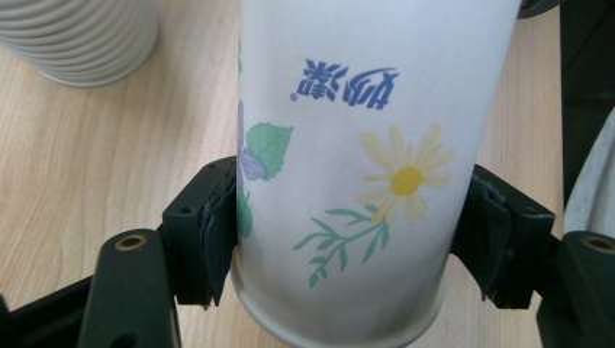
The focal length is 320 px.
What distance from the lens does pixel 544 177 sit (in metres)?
0.17

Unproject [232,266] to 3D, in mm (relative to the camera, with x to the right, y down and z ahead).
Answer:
(-22, 27, 92)

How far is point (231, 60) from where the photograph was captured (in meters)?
0.18

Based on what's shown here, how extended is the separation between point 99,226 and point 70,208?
1.8cm

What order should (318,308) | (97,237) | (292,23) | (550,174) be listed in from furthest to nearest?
1. (550,174)
2. (97,237)
3. (318,308)
4. (292,23)

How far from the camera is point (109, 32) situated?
144 mm

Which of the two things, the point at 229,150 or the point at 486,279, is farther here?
the point at 229,150

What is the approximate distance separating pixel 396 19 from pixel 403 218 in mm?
38

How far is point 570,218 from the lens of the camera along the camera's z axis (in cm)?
17.9

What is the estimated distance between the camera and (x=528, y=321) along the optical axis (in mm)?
158

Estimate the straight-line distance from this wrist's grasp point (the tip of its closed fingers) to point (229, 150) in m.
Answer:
0.07

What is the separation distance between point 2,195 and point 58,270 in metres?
0.05

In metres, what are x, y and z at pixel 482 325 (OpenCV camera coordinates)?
(0.087, 0.075, 0.156)

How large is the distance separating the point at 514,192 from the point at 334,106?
54mm

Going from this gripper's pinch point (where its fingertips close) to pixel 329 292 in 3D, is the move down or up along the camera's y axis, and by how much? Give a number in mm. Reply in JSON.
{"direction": "down", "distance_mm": 20}

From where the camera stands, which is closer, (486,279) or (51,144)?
(486,279)

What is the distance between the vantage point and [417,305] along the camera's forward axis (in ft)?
0.26

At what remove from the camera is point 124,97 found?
0.17 meters

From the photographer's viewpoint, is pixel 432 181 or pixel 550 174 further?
pixel 550 174

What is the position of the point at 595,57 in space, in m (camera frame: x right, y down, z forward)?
(0.188, -0.077, 0.205)

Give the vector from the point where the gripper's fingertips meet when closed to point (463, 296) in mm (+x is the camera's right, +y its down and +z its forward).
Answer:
(69, 54, 44)

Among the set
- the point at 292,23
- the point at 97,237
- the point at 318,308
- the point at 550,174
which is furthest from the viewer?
the point at 550,174

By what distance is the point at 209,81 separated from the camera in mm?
172

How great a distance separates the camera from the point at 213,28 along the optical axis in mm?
179

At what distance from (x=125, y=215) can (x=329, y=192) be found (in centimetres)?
13.3

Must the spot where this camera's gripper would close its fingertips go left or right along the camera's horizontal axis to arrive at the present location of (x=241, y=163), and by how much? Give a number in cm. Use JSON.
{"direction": "left", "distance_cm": 2.5}

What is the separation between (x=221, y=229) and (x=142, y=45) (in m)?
0.14
